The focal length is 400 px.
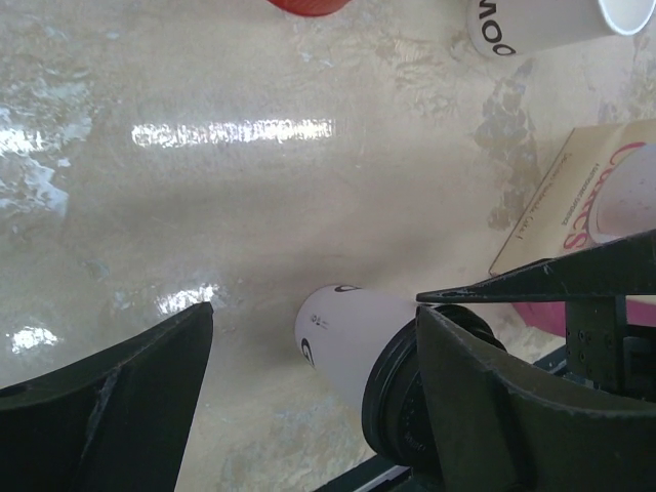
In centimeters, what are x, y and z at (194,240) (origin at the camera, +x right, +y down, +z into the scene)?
(-8.6, -0.5, 24.4)

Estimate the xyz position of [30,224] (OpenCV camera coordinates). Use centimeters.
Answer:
(-15.3, -1.2, 19.9)

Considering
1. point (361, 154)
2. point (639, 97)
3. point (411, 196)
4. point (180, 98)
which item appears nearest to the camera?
point (180, 98)

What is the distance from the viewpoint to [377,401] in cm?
19.0

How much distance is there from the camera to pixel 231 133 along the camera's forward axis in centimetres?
24.7

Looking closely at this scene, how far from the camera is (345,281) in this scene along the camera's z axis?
30.9cm

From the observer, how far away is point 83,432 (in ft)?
0.231

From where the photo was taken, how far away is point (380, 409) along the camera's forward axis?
7.48 inches

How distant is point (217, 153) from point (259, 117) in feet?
0.120

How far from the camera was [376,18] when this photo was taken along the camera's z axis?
0.293 m

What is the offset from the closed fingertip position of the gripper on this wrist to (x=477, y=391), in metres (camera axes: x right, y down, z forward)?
(0.039, 0.007, -0.061)

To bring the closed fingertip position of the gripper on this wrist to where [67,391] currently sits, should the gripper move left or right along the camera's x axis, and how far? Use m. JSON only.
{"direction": "left", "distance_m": 0.040}

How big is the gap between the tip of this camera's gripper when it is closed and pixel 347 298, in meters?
0.113

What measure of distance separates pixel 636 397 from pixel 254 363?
21.3cm

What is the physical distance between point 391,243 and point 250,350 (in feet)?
0.456

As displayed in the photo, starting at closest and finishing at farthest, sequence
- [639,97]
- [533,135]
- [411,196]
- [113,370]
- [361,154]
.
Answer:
[113,370]
[361,154]
[411,196]
[533,135]
[639,97]

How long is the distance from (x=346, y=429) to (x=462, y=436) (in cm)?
25.7

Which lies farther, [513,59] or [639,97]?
[639,97]

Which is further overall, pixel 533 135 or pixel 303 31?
pixel 533 135

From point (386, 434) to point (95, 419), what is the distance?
5.82 inches

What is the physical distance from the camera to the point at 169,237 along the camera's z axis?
236 mm

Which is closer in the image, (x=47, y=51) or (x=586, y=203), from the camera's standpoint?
(x=47, y=51)

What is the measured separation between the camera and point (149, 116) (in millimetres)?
221

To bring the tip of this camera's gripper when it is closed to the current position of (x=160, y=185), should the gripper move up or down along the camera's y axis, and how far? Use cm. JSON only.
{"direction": "up", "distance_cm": 6.1}

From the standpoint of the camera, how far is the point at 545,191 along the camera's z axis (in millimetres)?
422

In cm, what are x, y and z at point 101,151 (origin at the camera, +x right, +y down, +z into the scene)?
(-12.4, -5.2, 21.1)

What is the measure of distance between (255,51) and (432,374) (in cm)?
21.9
